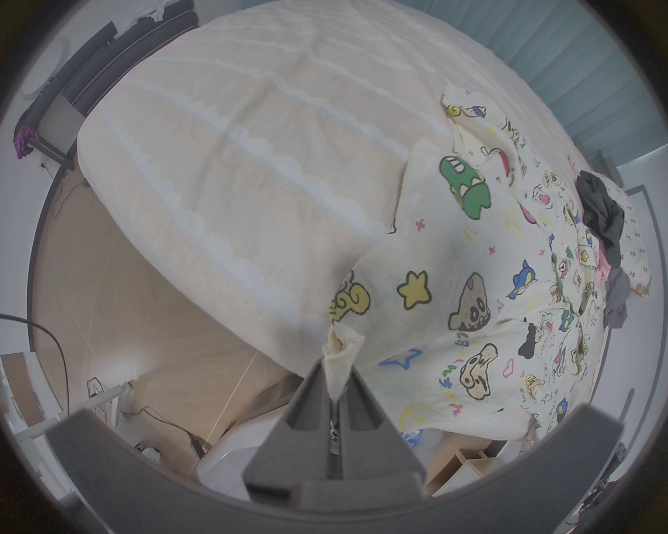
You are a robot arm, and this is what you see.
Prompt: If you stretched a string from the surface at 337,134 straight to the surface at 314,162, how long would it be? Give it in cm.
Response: 3.7 centimetres

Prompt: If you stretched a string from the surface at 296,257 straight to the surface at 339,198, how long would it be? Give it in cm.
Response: 5.2 centimetres

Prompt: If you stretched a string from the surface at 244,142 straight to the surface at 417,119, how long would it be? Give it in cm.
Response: 17.1 centimetres

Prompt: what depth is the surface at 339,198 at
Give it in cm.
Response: 12.4 centimetres

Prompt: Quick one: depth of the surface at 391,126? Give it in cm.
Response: 13.8 centimetres

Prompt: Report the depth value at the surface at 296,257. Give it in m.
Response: 0.118 metres

